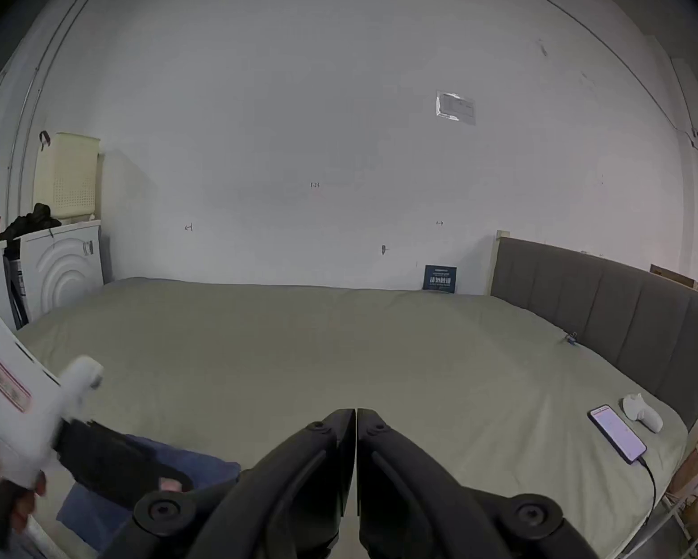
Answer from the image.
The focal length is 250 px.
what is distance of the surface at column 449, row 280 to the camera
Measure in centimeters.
Approximately 124.2 cm.
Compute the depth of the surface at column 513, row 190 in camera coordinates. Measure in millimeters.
1154 mm from the camera.
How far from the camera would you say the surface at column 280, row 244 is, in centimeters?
Its depth is about 114.9 cm.
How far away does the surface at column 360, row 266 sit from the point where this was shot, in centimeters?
It's roughly 119.7 cm from the lens.
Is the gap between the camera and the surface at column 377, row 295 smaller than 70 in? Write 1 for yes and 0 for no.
1
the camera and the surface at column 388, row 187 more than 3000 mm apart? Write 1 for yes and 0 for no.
0
